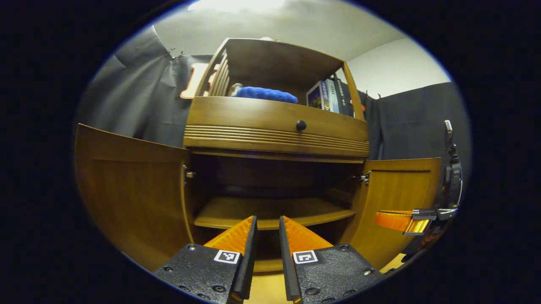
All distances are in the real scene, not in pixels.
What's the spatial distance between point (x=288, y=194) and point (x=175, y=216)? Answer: 54.0 cm
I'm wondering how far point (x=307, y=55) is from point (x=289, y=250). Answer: 71.5 cm
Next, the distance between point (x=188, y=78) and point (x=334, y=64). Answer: 79.1 cm
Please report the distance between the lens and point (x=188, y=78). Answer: 55.2 cm
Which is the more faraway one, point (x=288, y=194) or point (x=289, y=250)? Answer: point (x=288, y=194)
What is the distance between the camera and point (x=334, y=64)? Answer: 46.7 cm
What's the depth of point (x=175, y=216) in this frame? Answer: 19.7 cm
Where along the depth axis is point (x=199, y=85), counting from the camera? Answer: 29.7 cm
